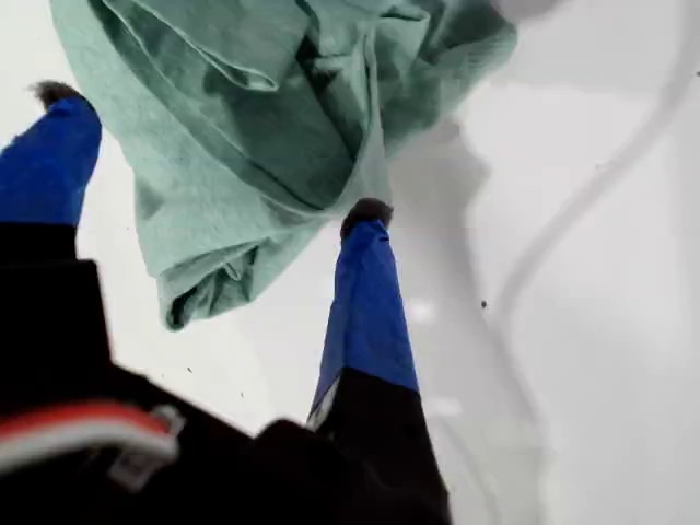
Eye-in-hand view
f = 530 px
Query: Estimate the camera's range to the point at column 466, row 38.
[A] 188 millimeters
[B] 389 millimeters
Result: A
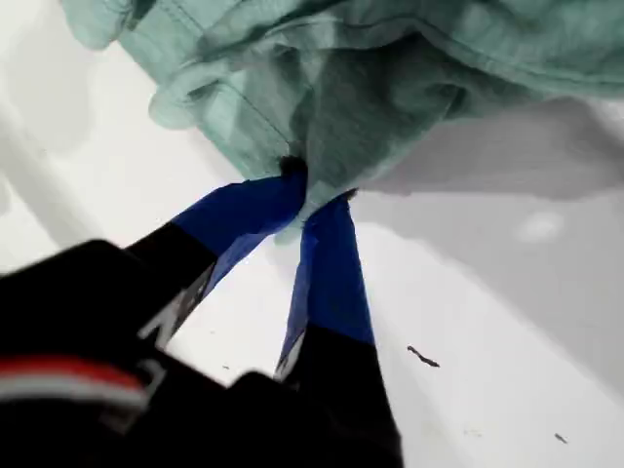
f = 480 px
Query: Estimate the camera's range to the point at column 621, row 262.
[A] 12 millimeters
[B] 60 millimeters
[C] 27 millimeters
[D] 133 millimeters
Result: D
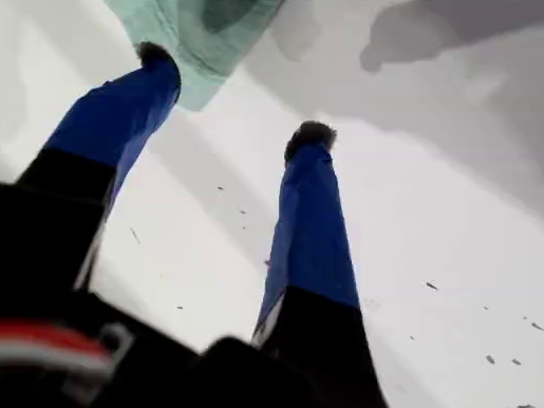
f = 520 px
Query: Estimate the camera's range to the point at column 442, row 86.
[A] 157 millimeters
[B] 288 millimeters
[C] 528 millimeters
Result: A
